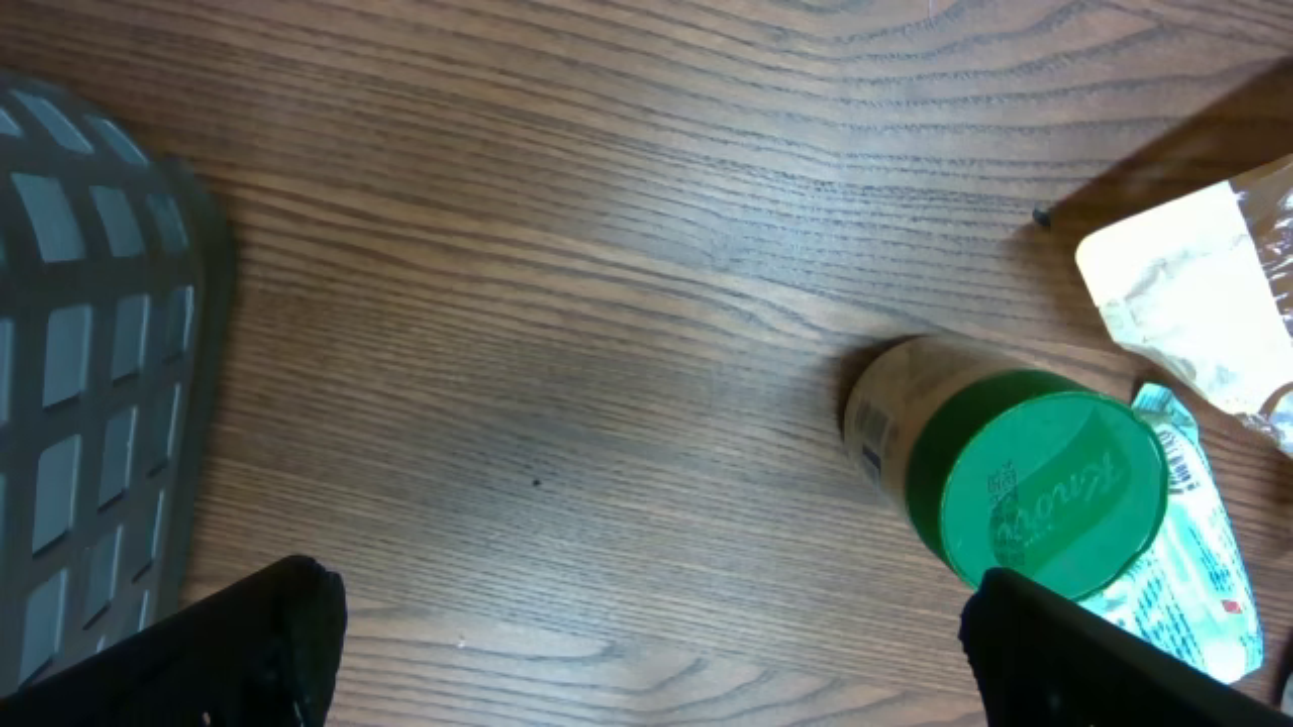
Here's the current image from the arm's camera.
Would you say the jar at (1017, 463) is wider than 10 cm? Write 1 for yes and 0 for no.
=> 0
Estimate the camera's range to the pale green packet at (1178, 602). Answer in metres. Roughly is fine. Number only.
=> 0.25
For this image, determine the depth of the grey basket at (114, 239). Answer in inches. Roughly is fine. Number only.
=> 6
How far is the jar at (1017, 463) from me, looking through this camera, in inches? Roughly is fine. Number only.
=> 7
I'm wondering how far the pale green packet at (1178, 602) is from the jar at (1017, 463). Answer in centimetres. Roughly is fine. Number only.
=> 14
